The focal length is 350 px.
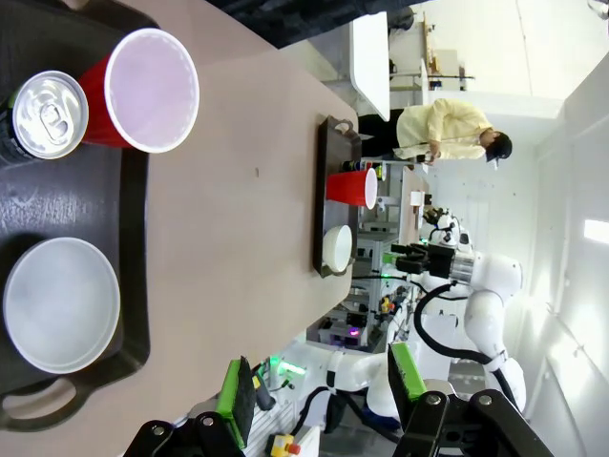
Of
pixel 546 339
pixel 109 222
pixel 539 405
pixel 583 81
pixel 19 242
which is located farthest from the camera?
pixel 546 339

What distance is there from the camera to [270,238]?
24.89 inches

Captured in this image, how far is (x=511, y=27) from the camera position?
341.4cm

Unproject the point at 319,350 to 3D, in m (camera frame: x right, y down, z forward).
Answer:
(0.045, 0.371, 1.010)

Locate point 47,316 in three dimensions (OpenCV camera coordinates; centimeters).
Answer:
(-23.9, 8.1, 25.2)

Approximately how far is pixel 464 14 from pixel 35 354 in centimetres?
518.4

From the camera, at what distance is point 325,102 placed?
81.8 cm

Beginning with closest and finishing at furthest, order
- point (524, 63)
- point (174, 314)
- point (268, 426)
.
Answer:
point (174, 314) → point (268, 426) → point (524, 63)

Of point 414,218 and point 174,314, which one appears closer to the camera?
point 174,314

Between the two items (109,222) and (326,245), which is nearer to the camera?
(109,222)

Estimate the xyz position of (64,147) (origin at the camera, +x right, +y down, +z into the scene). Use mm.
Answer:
(-140, -48, 164)

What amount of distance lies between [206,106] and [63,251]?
0.279m

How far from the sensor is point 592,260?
2.438m

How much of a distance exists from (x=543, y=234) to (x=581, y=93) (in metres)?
1.810

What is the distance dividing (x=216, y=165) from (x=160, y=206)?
0.386 feet

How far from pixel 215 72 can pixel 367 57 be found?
93.4 cm

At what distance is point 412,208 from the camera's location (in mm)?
2656

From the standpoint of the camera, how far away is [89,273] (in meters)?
0.268

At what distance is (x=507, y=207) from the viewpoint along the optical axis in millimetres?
4037

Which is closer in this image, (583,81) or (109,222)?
(109,222)

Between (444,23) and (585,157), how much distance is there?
2.589 meters

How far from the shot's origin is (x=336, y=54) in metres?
1.793

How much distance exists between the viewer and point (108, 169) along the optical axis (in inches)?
12.23
